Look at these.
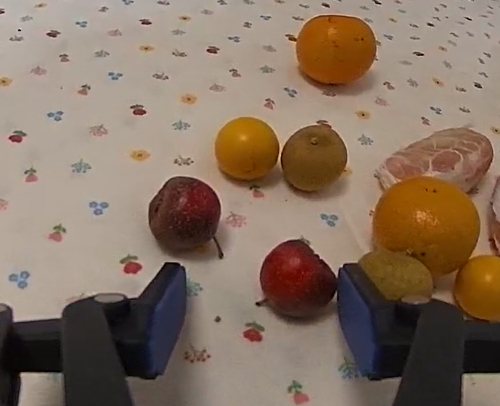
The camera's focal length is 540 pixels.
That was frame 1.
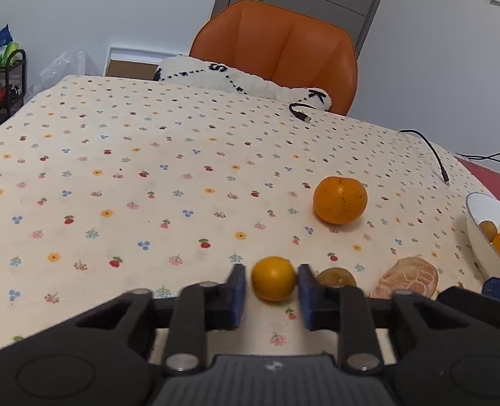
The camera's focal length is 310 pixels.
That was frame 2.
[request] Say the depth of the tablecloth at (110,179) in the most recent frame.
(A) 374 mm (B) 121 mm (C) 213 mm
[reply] C
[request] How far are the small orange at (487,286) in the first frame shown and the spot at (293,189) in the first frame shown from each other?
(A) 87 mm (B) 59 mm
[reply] A
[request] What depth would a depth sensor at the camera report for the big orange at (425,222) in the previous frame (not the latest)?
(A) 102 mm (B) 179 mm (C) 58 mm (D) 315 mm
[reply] B
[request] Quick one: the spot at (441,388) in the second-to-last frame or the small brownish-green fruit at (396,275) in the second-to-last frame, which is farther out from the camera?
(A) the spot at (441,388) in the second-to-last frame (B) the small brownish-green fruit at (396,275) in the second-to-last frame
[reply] B
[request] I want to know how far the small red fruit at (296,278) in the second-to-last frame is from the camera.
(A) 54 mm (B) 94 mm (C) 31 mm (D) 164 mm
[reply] D
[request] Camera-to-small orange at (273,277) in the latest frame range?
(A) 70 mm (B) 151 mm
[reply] B
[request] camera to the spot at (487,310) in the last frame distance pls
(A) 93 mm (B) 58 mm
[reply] A
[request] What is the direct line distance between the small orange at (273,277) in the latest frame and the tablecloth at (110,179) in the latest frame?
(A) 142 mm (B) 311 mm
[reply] A
